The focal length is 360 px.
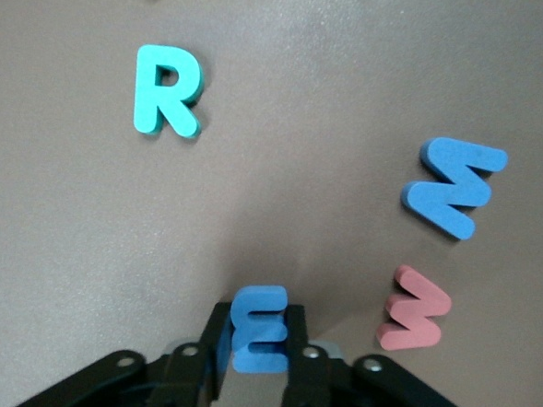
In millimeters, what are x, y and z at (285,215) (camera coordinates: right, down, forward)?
(6, 5, 151)

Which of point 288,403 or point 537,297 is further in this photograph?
point 537,297

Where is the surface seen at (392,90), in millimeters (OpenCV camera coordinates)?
(49, -46, 143)

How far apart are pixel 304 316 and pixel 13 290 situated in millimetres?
129

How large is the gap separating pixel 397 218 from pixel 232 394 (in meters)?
0.108

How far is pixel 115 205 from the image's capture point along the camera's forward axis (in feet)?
0.503

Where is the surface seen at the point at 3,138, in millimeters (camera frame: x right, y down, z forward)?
(-113, -27, 152)

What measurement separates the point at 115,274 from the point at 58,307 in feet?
0.100

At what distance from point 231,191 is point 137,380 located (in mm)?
76

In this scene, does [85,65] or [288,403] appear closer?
[288,403]

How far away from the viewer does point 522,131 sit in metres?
0.142

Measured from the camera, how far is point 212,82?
14.5cm

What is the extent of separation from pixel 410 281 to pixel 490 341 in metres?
0.049

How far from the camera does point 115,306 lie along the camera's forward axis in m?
0.159

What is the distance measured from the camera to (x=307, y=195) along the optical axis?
0.149m

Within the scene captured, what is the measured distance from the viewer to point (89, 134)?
0.492ft

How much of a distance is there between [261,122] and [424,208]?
0.074 meters

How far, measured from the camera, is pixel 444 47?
14.0cm

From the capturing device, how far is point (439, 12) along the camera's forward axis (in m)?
0.138

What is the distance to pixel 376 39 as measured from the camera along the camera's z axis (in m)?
0.140
